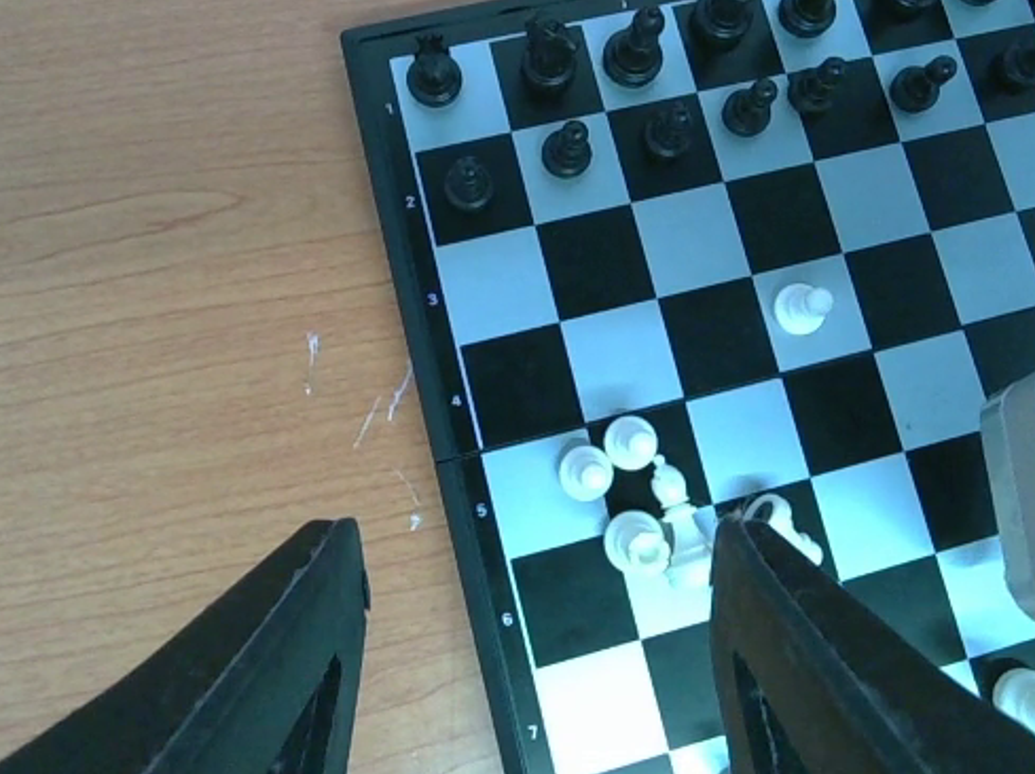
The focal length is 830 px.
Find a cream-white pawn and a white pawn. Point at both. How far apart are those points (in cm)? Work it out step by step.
Cream-white pawn: at (587, 468), depth ≈ 24.2 cm
White pawn: at (803, 305), depth ≈ 25.8 cm
Difference in the image plane ≈ 8.3 cm
Depth difference = 25.8 - 24.2 = 1.6 cm
Straight-line distance = sqrt(difference in the image plane^2 + depth difference^2) = sqrt(8.3^2 + 1.6^2) = 8.5 cm
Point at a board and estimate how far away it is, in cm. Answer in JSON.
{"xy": [995, 235], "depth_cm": 27.2}
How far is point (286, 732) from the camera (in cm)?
7.6
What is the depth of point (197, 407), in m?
0.260
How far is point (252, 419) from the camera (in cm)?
26.1
